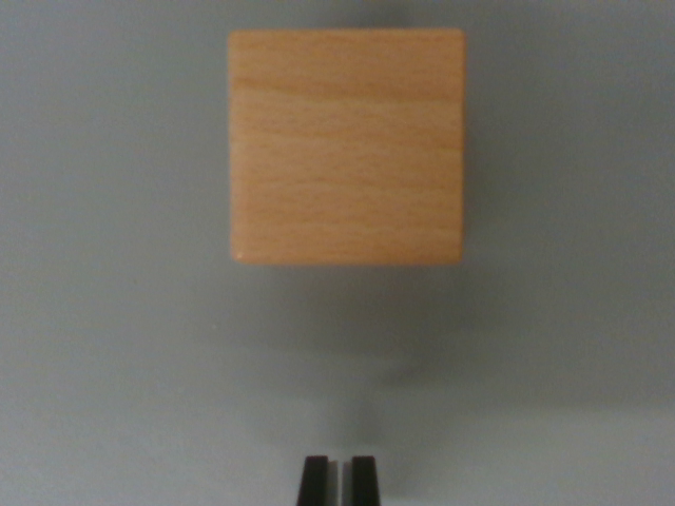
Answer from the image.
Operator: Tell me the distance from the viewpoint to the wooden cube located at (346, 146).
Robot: roughly 121mm
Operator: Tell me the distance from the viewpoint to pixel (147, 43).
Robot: roughly 163mm
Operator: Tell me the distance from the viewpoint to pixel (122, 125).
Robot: roughly 164mm
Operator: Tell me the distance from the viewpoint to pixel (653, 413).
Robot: roughly 165mm
